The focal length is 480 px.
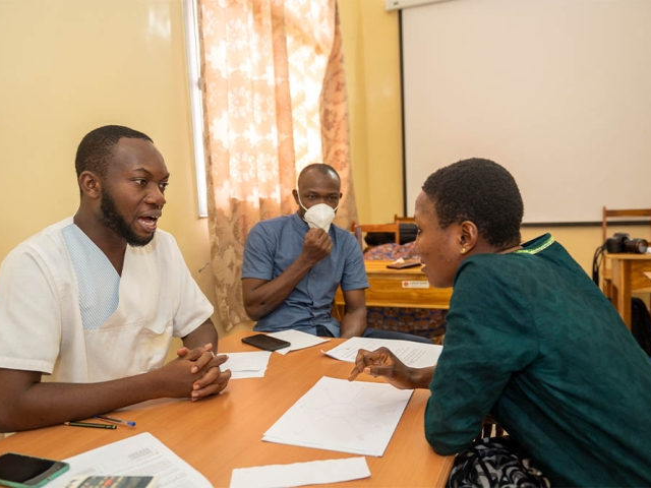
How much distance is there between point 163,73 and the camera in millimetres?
2270

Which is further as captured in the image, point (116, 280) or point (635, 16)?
point (635, 16)

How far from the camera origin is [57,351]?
107 centimetres

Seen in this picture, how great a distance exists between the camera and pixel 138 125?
210 centimetres

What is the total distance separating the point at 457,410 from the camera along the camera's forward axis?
0.85 m

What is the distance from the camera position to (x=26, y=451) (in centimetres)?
91

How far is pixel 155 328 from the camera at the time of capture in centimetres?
132

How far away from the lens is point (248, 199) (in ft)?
8.89

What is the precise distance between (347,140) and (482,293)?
3.41m

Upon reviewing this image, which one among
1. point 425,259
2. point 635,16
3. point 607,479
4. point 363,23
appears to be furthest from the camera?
point 363,23

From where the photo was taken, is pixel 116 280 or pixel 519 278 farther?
pixel 116 280

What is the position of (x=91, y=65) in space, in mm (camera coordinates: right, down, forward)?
(-922, -702, 1865)

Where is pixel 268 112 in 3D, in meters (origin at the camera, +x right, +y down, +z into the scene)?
(-0.35, -0.80, 2.87)

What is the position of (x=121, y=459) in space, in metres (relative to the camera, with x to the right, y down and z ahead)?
(-0.37, 0.39, 0.86)

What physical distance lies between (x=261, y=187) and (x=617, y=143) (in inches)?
134

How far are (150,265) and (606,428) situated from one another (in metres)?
1.16

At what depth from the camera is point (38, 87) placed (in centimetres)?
164

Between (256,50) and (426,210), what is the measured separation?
2135 mm

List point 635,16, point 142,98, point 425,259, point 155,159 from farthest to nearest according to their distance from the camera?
point 635,16
point 142,98
point 155,159
point 425,259

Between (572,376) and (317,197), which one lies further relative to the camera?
(317,197)

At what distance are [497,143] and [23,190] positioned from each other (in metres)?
4.16

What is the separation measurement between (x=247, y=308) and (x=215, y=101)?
1.13 meters

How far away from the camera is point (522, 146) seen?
458 centimetres
